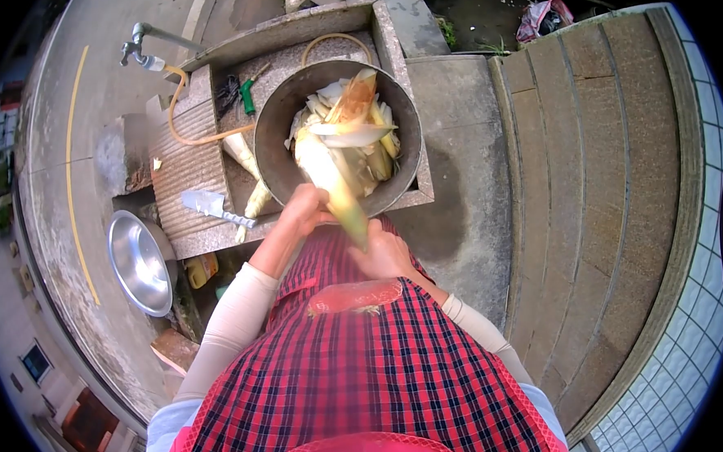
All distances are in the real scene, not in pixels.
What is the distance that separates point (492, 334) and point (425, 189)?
1.319ft

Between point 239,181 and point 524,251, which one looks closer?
point 239,181

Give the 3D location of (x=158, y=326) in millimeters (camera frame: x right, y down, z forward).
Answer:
(-787, 392, 680)

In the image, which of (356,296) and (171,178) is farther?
(171,178)

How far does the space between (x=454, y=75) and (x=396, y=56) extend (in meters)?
0.742

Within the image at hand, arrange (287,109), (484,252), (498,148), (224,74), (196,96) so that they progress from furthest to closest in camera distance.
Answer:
(484,252)
(498,148)
(224,74)
(196,96)
(287,109)

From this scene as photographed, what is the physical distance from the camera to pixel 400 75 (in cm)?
54.4

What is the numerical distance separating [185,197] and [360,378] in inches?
27.01

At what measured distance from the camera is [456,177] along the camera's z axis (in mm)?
1218

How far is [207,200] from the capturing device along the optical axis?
595 millimetres

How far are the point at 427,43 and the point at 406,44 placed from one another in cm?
12.3

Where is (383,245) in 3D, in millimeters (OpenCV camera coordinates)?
(32, 29, 370)

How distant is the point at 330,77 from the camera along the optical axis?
0.455 meters

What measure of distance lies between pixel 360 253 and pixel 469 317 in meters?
0.200

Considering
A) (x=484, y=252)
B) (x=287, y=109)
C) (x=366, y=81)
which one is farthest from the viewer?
(x=484, y=252)

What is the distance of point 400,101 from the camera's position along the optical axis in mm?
444

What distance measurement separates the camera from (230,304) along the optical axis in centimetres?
30.4

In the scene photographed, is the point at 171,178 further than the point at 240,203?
No

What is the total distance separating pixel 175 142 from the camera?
554 millimetres

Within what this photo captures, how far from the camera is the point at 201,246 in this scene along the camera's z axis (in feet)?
2.030

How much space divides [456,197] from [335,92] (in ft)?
3.094

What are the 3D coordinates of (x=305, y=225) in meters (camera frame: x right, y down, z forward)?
(-0.087, -0.001, 0.387)

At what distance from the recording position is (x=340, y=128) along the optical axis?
40.9cm
